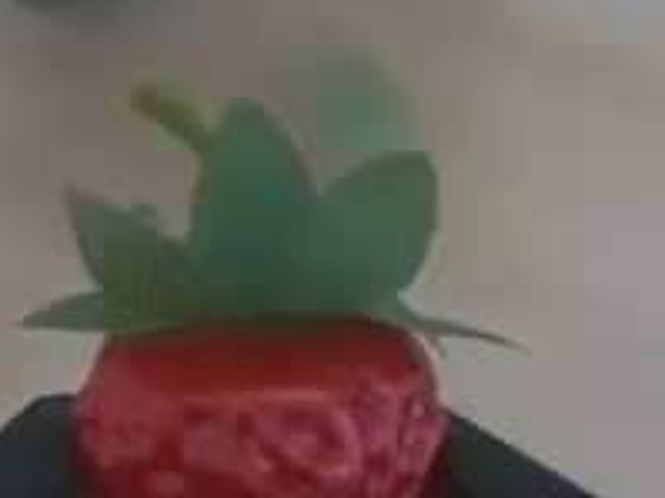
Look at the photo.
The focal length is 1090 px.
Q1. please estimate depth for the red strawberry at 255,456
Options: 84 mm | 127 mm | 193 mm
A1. 84 mm

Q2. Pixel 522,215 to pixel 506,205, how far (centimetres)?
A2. 0.4 cm

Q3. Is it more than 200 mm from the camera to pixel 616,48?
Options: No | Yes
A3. Yes

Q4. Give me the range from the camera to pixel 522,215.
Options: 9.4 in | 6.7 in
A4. 9.4 in

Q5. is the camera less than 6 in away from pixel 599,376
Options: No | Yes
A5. No

